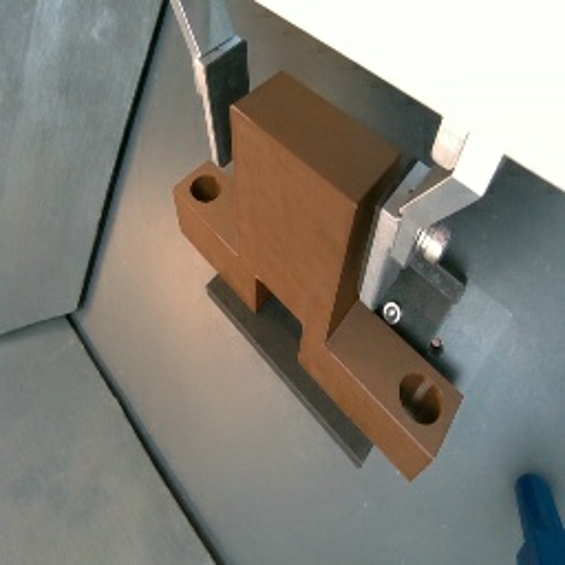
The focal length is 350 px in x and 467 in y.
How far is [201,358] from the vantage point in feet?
0.894

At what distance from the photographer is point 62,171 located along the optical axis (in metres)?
0.297

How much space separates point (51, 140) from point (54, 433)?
0.633 feet

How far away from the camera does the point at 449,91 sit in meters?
0.067

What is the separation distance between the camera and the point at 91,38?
0.878 feet

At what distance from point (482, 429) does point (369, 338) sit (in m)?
0.072

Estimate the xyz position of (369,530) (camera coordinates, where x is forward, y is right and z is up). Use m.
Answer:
(0.211, 0.058, -0.116)

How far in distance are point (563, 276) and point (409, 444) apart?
0.310 ft

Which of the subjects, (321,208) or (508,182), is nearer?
(321,208)

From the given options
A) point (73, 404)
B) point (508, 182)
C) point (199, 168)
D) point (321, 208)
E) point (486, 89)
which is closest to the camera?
point (486, 89)

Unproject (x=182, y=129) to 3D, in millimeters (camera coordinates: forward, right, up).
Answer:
(272, -75, 91)

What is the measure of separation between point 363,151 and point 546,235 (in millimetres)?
106

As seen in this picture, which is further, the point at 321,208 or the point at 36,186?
the point at 36,186

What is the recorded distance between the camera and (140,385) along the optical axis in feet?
1.018

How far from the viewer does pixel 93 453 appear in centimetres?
29.8

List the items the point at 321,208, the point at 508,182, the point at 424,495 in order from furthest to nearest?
1. the point at 424,495
2. the point at 508,182
3. the point at 321,208

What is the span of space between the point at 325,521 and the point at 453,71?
0.720 ft

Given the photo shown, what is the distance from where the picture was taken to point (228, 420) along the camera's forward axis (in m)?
0.262

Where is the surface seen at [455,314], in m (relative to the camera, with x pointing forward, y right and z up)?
(0.183, 0.096, -0.013)

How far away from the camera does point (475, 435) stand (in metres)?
0.181

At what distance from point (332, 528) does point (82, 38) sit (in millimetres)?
327

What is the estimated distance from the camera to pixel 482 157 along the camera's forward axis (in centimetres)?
8.0

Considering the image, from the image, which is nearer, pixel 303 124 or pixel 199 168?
pixel 303 124
